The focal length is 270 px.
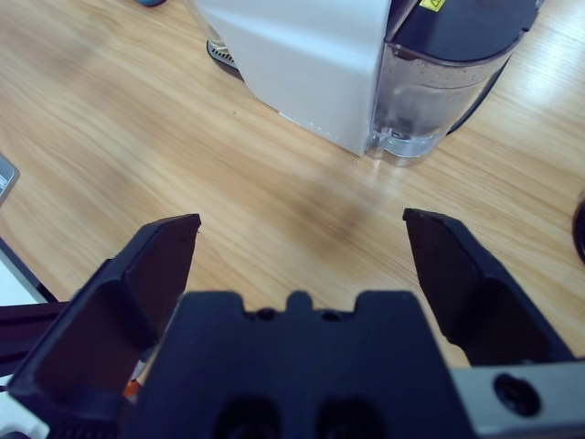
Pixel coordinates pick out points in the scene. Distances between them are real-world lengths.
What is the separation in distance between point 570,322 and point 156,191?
19.71 inches

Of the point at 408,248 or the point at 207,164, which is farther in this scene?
the point at 207,164

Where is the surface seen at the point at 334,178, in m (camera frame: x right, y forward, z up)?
(0.042, 0.331, 0.064)

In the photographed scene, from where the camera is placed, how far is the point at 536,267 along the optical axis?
0.912ft

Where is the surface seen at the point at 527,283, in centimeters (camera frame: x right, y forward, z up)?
(23.5, 27.7, -5.4)

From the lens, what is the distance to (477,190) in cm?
30.0

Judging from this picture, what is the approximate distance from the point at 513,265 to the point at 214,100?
417mm

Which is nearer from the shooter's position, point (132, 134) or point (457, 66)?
point (457, 66)

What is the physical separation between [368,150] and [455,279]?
260mm

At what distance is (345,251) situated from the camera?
31.4 centimetres

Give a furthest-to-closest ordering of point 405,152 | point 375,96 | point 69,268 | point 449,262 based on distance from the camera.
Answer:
point 69,268
point 405,152
point 375,96
point 449,262

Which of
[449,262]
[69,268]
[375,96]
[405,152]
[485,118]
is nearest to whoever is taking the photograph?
[449,262]

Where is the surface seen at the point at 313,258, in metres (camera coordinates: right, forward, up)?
(0.015, 0.319, -0.032)

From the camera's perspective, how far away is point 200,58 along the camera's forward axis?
0.394m

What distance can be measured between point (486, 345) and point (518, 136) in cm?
32.8

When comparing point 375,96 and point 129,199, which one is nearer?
point 375,96

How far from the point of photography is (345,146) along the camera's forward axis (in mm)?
323

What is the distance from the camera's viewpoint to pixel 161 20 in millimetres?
419

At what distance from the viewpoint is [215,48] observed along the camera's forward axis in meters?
0.357

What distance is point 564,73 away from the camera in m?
0.302

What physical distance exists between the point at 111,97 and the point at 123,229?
0.692ft

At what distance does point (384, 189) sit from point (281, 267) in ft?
0.497

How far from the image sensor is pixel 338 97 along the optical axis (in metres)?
0.243
